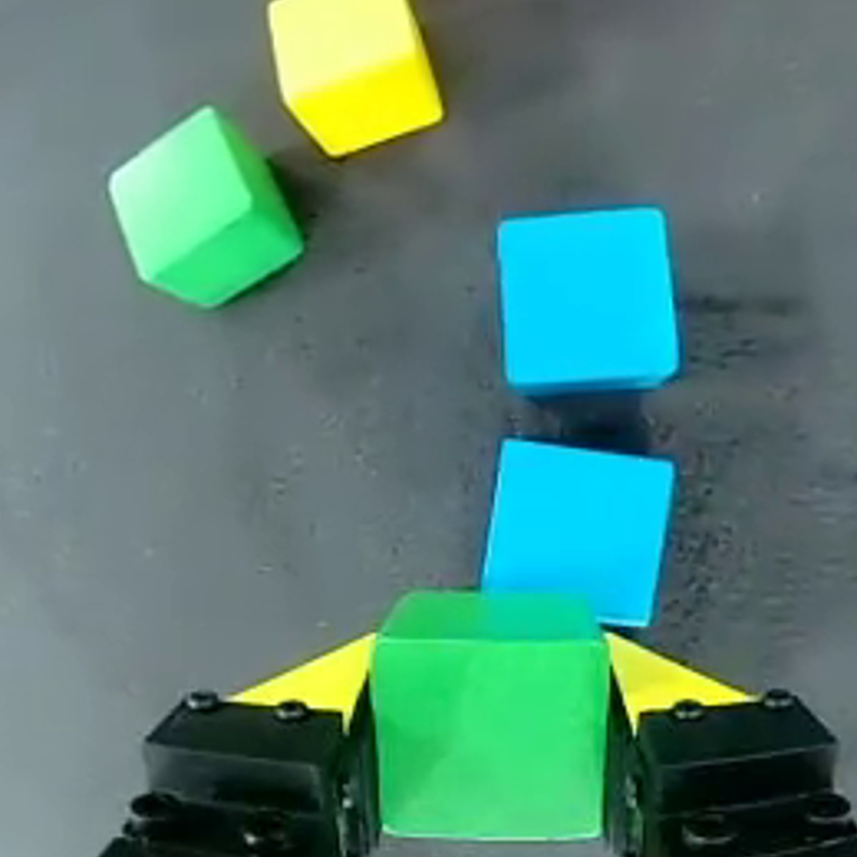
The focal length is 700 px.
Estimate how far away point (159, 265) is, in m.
0.128
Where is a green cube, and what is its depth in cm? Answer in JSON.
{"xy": [199, 199], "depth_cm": 12.8}
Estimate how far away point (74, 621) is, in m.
0.154
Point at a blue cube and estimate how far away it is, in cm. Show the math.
Location: (578, 522)
Edge pixels: (493, 521), (663, 546)
Span in the image = sqrt((663 - 493)^2 + (546 - 521)^2) = 172 px
Physical span: about 2.9 cm
Distance from the camera = focal length * physical span / span in the image = 700 * 2.9 / 172 = 11.8 cm
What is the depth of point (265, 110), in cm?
16.1
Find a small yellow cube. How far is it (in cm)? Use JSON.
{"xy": [351, 60], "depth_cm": 12.8}
